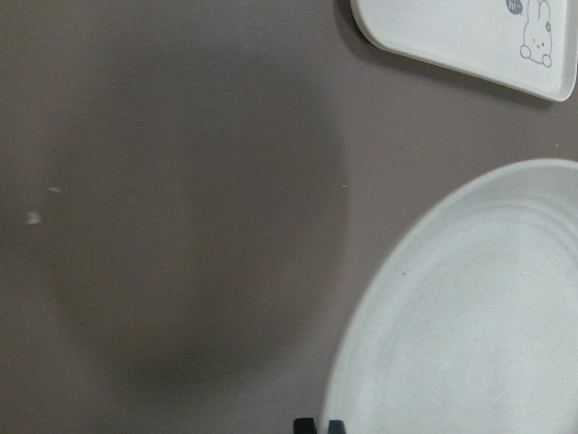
Query: What's the camera depth reading for pixel [520, 40]? [cm] A rough figure will do. Number only.
Result: 38
Query: How far is pixel [456, 217] from me, looking through this camera? [cm] A rough figure will do. Number only.
Result: 18
Query: pixel [459, 405] further from lens than pixel [534, 36]
Result: no
Query: What is the direct line distance between pixel [456, 217] and pixel [534, 36]? [cm] A rough figure will do. Number only.
Result: 32
Query: distance camera pixel [195, 374]
[cm] A rough figure will do. Number only.
Result: 24
Query: Distance between pixel [459, 405] and pixel [228, 369] please
[cm] A rough figure will do. Number only.
Result: 13
Query: camera to pixel [228, 369] distance pls
[cm] A rough figure will do. Number only.
Result: 25
